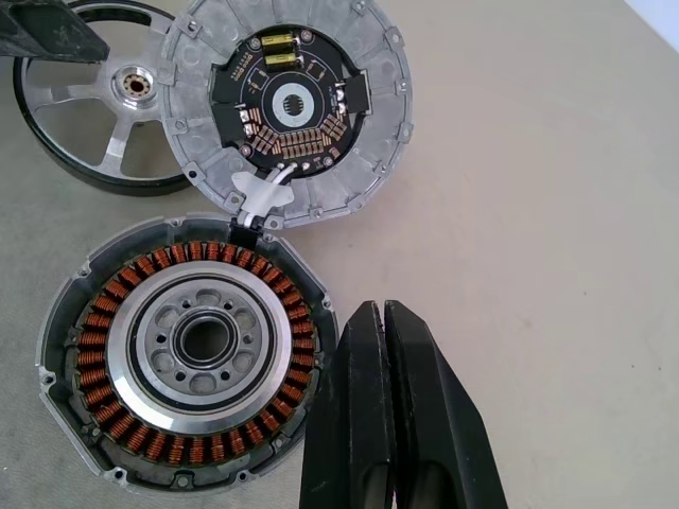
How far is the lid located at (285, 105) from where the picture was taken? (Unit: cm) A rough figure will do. 16cm
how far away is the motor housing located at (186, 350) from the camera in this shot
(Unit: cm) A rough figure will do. 14cm
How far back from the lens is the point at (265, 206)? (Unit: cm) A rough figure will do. 16cm
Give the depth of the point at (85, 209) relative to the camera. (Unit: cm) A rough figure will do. 17cm
